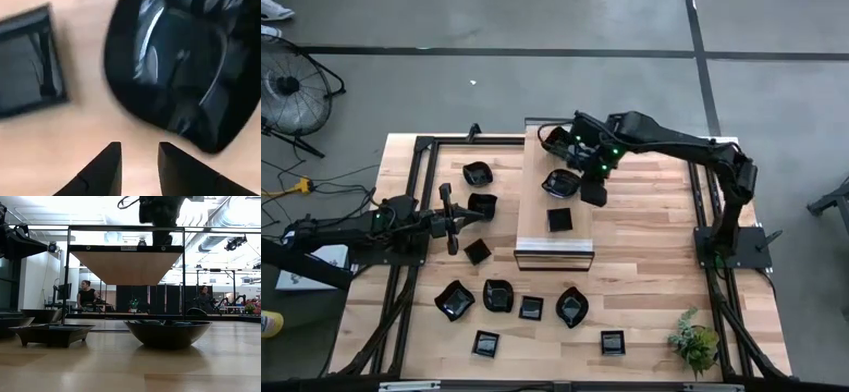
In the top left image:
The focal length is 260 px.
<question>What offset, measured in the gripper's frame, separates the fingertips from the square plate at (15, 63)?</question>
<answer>7.5 cm to the left / 2.4 cm up / 7.0 cm forward</answer>
